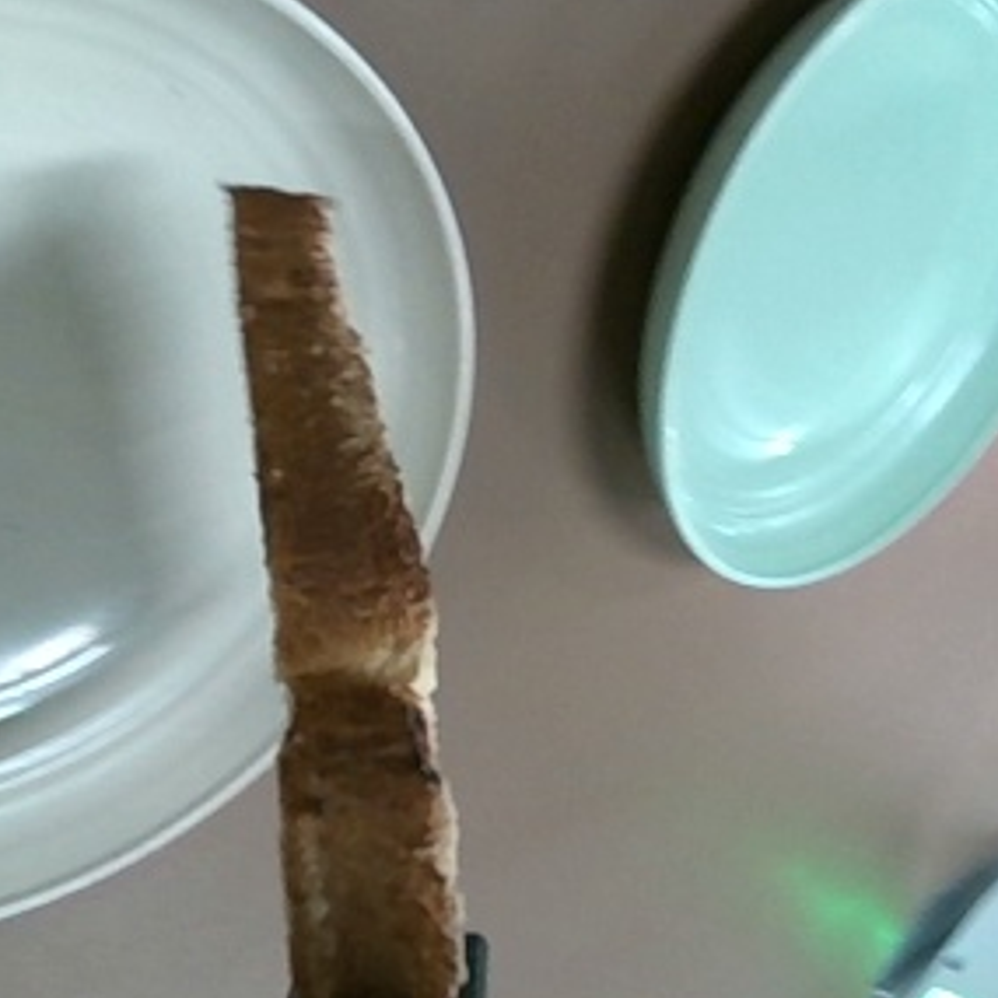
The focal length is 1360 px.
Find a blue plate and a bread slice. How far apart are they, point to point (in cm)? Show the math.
Blue plate: at (884, 232), depth ≈ 41.9 cm
Bread slice: at (372, 891), depth ≈ 12.7 cm
Offset in the image plane ≈ 18.0 cm
Depth offset = 41.9 - 12.7 = 29.2 cm
Straight-line distance = √(offset in the image plane² + depth offset²) = √(18.0² + 29.2²) = 34.3 cm
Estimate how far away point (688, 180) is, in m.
0.357
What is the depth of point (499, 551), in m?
0.378
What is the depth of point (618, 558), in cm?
41.6
